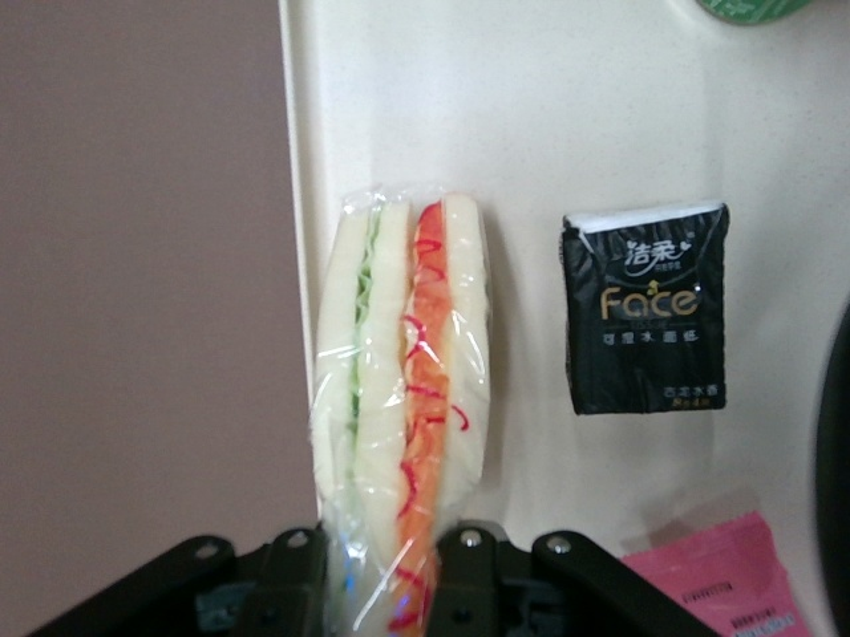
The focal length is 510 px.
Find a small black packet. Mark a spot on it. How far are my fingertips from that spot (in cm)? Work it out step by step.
Where the fingertips would meet: at (398, 494), depth ≈ 15.5 cm
Small black packet: at (642, 268), depth ≈ 17.0 cm
Forward = object depth − fingertip depth = 17.0 − 15.5 = 1.5 cm
Right of the fingertips ≈ 8.0 cm
Down from the fingertips ≈ -7.0 cm
Distance = √(forward² + right² + down²) = √(1.5² + 8.0² + (-7.0)²) = 10.7 cm
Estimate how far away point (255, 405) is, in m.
0.243
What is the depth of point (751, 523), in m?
0.195
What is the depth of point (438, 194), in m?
0.205
